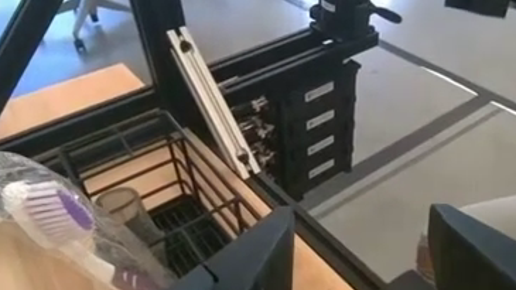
To reach the station at (173, 178), the hand has to go left.
The along-axis distance from the fingertips to the wrapped toothbrush at (45, 204) works out to 19 millimeters.
From the hand's current position, the wrapped toothbrush at (45, 204) is to the left.
For the fingertips to be even with the station at (173, 178), the arm must advance 279 millimeters.
